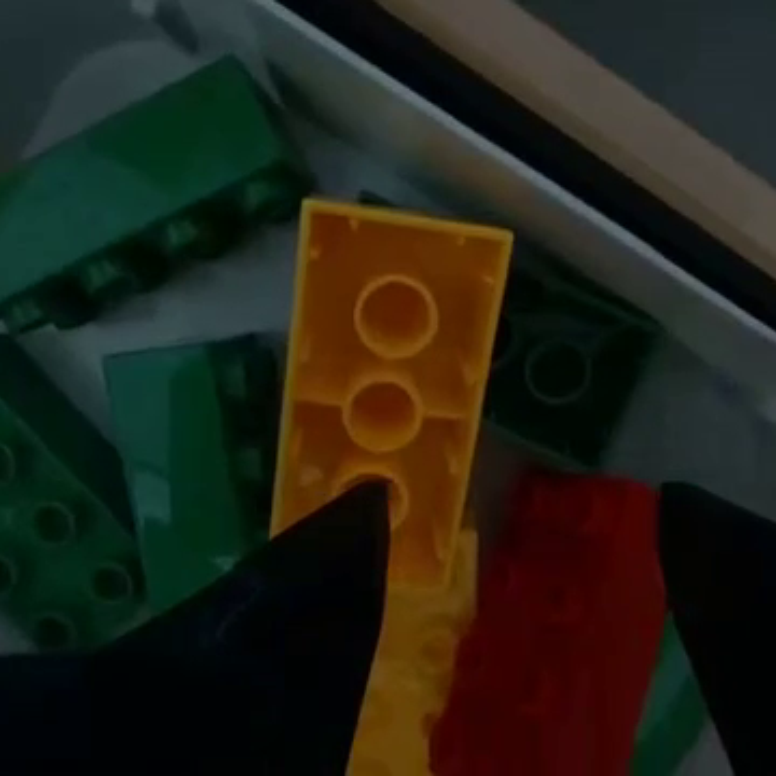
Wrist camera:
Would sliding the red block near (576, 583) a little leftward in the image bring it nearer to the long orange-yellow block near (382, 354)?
Yes
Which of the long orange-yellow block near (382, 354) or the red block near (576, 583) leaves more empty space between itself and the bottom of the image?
The long orange-yellow block
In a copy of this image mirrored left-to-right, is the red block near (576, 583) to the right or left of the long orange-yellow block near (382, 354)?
Left
